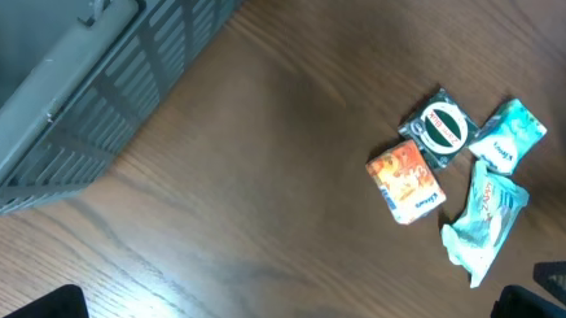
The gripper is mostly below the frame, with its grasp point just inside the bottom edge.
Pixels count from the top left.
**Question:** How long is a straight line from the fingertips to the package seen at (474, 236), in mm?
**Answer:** 401 millimeters

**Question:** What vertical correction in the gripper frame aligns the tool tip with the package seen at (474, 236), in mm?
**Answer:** down: 193 millimeters

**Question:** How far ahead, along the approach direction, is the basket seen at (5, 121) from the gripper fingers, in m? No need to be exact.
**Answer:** 0.07 meters

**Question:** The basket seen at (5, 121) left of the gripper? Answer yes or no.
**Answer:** yes

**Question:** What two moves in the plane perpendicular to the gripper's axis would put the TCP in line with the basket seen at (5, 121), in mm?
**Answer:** left: 98 millimeters, then up: 20 millimeters

